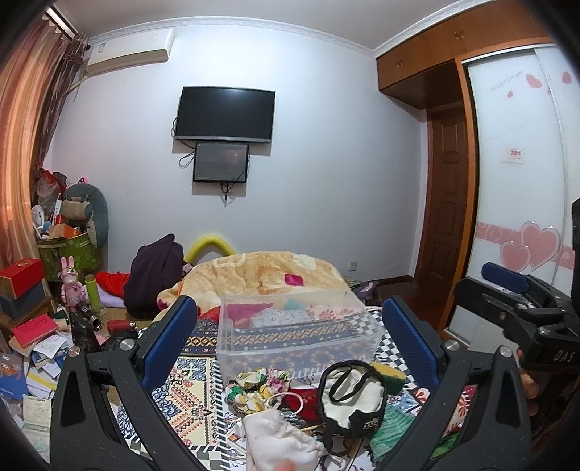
The distance between the lens and the yellow-green sponge at pixel <389, 377> is 25 centimeters.
Between the spot at <162, 67> and the yellow blanket at pixel <261, 272>, the greater distance from the camera belongs to the spot at <162, 67>.
Between the dark garment at pixel <156, 275> and the floral scrunchie at pixel <253, 386>, the object deeper in the scene is the dark garment.
From the viewpoint of this photo, the spot at <148, 142> is 134 centimeters away.
From the floral scrunchie at pixel <253, 386> to the dark garment at pixel <156, 275> it is 76 centimeters.
Of the pair the spot at <102, 201> and the spot at <361, 171>, the one farther out is the spot at <361, 171>.
distance from the yellow blanket at pixel <261, 272> to the spot at <148, 142> is roughly 135 centimeters
The spot at <355, 79> and the yellow-green sponge at pixel <389, 377> are 231 centimeters apart.
